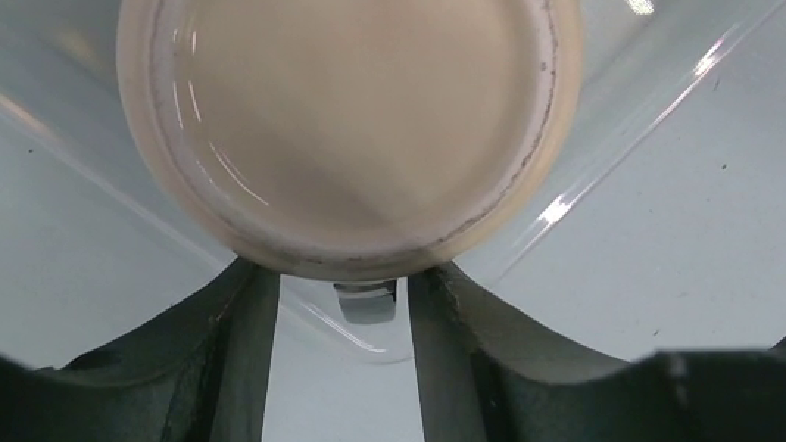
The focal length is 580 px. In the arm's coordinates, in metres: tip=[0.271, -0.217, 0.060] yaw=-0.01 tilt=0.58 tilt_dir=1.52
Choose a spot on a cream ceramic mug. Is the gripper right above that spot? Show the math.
Cream ceramic mug: at (352, 31)
Where the gripper would land: (342, 190)
Error right in the image ≈ 0.001 m
Error up in the image ≈ 0.057 m
Image right, in the arm's axes = (cos(yaw), sin(yaw)) = (cos(-0.01), sin(-0.01)) = (1.000, -0.010)
Image up, in the arm's axes = (-sin(yaw), cos(yaw)) = (0.010, 1.000)
Move = error right · image right + error up · image up = 0.001 · (1.000, -0.010) + 0.057 · (0.010, 1.000) = (0.002, 0.057) m
New position = tip + move = (0.271, -0.217) + (0.002, 0.057) = (0.273, -0.160) m
Length of the move = √(0.002² + 0.057²) = 0.057 m
Lined up (within 0.02 m)? 0.057 ≥ 0.02, so no
